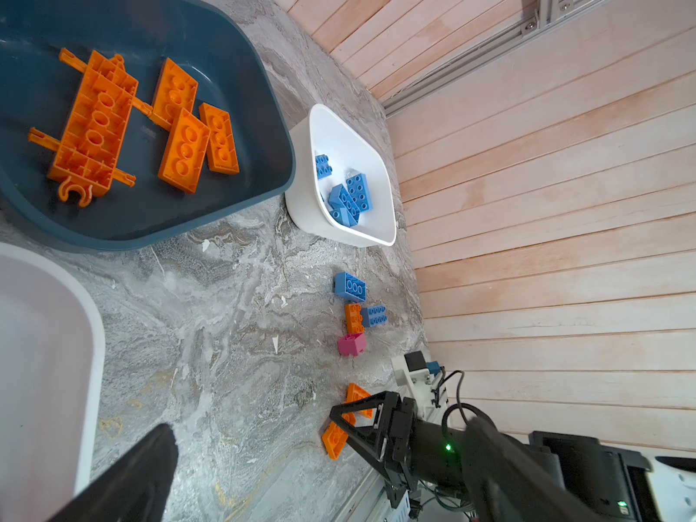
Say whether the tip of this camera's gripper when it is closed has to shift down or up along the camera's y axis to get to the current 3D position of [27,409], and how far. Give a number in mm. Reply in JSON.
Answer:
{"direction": "down", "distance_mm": 29}

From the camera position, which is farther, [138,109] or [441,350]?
[441,350]

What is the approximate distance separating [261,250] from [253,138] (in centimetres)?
12.2

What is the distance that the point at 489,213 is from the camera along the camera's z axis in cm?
78.8

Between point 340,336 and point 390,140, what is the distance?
0.581 metres

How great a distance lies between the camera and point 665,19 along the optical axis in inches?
24.98

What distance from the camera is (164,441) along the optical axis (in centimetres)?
8.0

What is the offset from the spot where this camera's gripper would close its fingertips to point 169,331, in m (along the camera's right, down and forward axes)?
(-0.142, 0.003, 0.142)

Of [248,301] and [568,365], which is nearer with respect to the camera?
[248,301]

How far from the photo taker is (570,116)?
2.316 feet

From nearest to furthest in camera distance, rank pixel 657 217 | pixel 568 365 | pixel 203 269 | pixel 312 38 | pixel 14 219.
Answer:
pixel 14 219
pixel 203 269
pixel 312 38
pixel 657 217
pixel 568 365

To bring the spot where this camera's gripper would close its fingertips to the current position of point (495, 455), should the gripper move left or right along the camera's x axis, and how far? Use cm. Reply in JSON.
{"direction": "right", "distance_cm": 4.9}

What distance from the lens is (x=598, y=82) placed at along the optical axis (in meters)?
0.682

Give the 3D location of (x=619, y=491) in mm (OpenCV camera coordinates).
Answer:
(233, 186, 274)

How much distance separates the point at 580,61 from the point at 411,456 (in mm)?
820

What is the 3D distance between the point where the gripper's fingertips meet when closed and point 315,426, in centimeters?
31.2

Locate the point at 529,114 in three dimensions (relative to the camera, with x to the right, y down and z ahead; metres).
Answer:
(0.416, -0.317, 0.740)

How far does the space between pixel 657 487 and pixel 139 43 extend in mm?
594

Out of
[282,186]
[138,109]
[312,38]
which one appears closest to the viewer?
[138,109]

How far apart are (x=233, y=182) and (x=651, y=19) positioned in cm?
85.3

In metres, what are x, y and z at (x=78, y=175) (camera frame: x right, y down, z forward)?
(-0.180, -0.053, 0.178)

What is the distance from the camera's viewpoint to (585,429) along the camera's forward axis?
71.6 cm

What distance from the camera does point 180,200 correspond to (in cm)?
25.8

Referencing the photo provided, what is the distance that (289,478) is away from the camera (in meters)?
0.315

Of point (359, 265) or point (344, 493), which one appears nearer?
point (344, 493)

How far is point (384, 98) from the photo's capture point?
0.857m

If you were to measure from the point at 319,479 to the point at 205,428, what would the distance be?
0.183 meters
